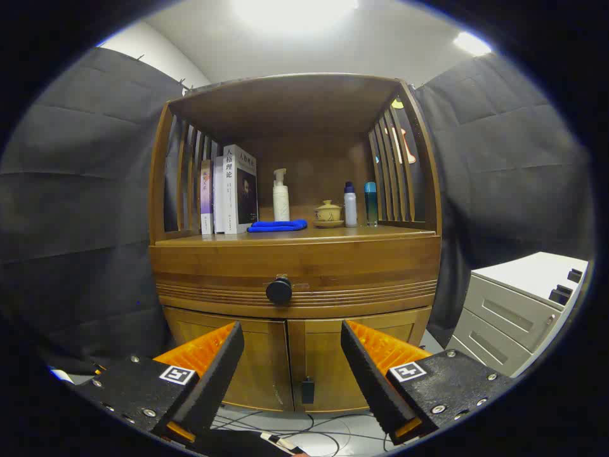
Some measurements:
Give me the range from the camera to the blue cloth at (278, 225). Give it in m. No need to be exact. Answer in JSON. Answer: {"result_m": 0.52}
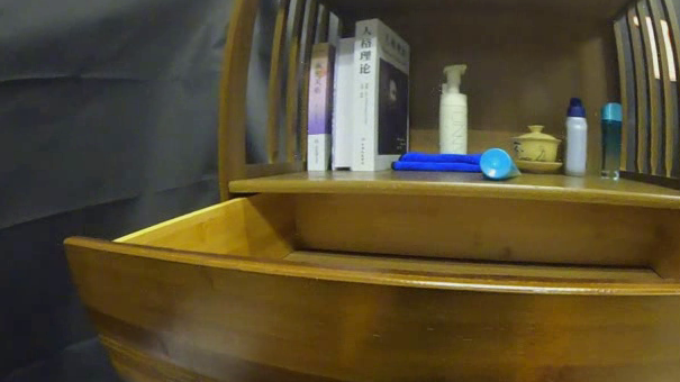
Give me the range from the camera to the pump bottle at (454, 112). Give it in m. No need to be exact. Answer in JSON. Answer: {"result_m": 0.54}
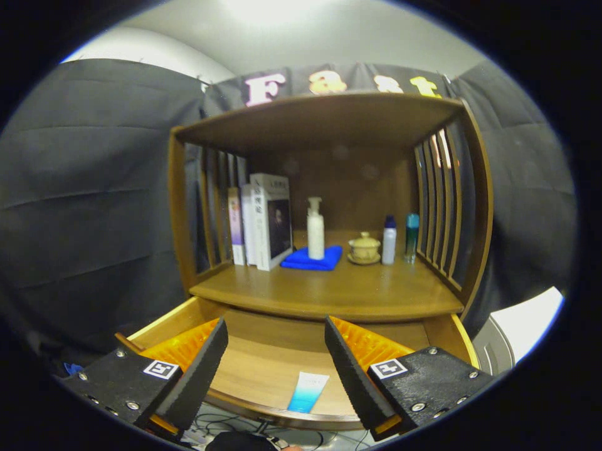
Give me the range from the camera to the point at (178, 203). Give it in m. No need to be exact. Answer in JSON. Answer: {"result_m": 0.34}
